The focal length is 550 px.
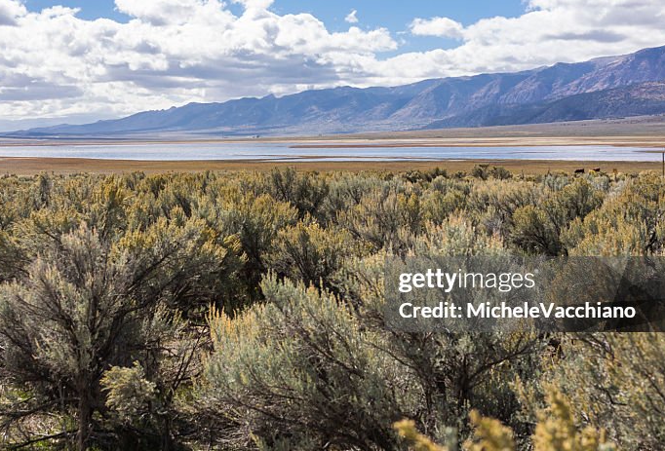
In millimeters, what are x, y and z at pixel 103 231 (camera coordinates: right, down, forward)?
(-3395, 89, 8003)

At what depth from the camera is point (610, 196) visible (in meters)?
14.0

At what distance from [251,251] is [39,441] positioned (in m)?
5.57

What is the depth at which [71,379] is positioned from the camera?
5696 millimetres

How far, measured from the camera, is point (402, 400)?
5049mm

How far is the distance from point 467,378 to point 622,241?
4.57 metres

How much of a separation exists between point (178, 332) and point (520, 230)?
26.8 feet

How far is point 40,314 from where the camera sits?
17.5ft

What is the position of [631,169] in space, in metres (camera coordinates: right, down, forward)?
(27.11, -5.20, 52.81)

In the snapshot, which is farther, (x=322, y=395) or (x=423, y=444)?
(x=322, y=395)

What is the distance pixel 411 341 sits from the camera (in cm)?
500

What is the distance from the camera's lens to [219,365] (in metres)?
5.28

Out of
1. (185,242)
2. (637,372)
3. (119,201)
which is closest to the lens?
(637,372)

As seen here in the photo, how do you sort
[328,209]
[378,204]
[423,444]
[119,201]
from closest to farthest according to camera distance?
[423,444] < [119,201] < [378,204] < [328,209]

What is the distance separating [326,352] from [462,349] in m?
1.28

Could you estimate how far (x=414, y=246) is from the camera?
243 inches

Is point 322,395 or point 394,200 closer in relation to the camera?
point 322,395

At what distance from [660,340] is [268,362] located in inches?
118

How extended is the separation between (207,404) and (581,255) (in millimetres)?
5399

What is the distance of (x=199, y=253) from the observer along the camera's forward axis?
7850 millimetres

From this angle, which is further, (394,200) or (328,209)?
(328,209)

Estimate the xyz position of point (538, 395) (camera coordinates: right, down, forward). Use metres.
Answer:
(1.63, 1.35, 4.71)

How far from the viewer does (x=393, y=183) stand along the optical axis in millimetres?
18348
